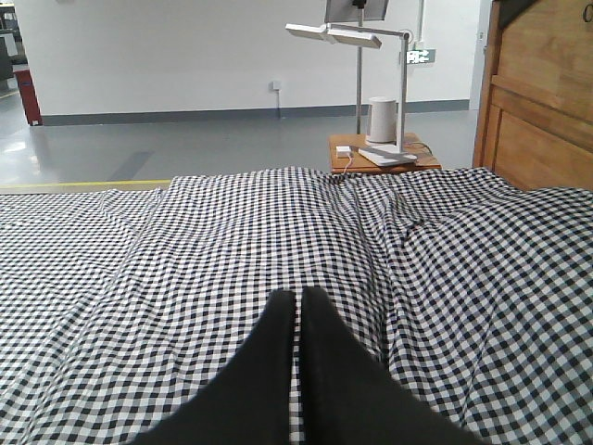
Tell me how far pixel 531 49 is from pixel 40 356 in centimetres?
127.7

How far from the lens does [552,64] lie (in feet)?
3.555

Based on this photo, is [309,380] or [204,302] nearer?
[309,380]

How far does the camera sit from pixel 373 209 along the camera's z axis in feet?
3.919

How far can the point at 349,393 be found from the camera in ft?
0.232

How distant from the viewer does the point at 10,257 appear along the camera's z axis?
112.5 cm

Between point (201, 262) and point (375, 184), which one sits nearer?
point (201, 262)

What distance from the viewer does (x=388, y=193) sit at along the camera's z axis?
1.286 meters

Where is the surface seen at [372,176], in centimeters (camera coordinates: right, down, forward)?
(23.7, -10.0, 146.7)

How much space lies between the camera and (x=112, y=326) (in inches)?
29.09

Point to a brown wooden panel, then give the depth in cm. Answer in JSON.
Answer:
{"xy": [542, 103], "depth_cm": 113.5}

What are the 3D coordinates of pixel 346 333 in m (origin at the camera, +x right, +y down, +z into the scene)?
(0.009, 0.025, 0.090)

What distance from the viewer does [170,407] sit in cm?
57.1

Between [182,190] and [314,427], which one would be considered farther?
[182,190]

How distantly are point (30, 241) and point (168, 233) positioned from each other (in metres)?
0.413

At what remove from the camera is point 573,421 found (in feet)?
1.802

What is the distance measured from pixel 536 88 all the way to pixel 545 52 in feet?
0.287

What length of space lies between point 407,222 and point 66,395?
0.752 meters

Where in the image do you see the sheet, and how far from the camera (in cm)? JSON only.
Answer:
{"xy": [232, 222], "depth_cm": 109.4}
